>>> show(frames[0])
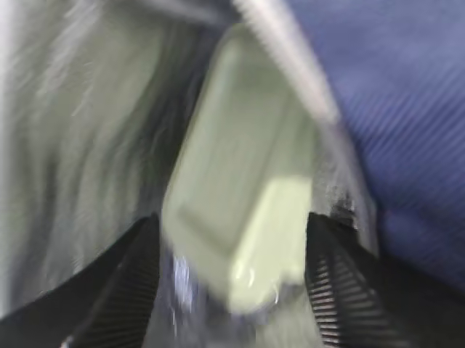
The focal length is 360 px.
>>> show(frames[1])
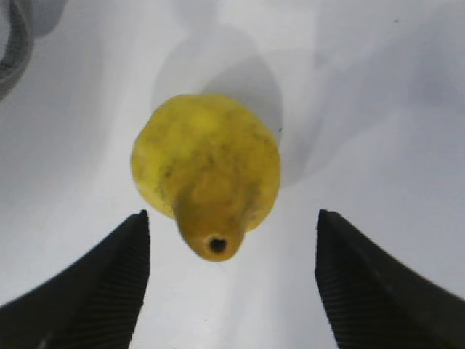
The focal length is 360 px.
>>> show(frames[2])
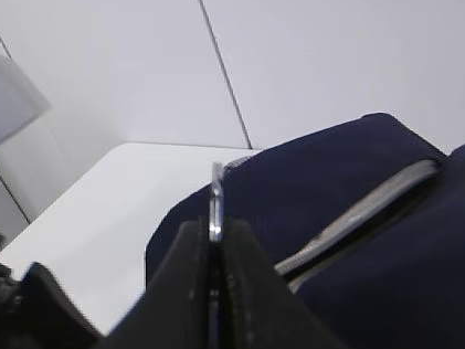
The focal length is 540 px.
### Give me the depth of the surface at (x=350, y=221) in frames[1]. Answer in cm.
I'd say 23.7 centimetres.

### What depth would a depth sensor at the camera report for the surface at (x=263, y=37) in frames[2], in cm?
It's roughly 59.3 centimetres from the lens.

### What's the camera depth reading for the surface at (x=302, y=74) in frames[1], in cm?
It's 21.8 centimetres away.

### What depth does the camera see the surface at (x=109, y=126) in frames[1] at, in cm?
About 21.4 centimetres.

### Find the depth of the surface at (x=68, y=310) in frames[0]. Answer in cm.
Somewhere near 6.7 centimetres.

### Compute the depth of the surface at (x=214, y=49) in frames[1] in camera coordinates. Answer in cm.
About 21.1 centimetres from the camera.

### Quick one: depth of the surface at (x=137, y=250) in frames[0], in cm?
Looks like 9.4 centimetres.

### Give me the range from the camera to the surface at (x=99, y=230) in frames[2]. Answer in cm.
Around 69.5 centimetres.

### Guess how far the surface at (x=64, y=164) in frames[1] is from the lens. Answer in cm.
Close to 21.6 centimetres.

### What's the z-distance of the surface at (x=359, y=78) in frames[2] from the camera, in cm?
Its depth is about 56.8 centimetres.

